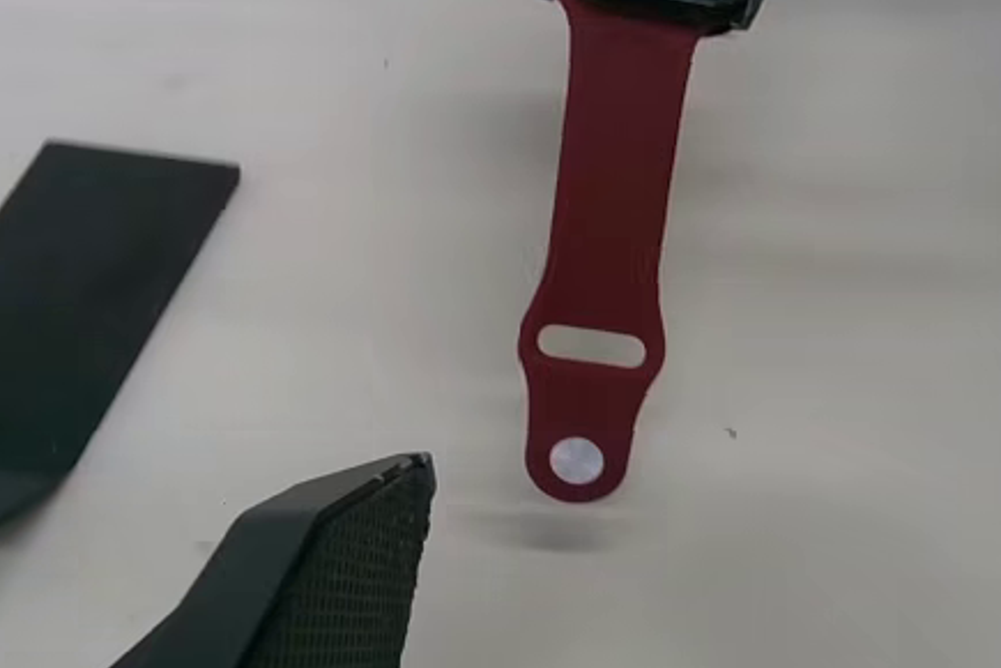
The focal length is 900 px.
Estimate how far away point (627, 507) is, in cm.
18.6
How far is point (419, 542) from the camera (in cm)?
9.9
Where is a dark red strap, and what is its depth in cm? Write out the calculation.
Pixel: (629, 61)
Opposite edges: (579, 499), (628, 18)
Apparent span = √((628 − 579)² + (499 − 18)²) = 483 px
True span ≈ 8.8 cm
Depth = focal length × true span / apparent span = 900 × 8.8 / 483 = 16.4 cm
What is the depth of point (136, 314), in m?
0.21
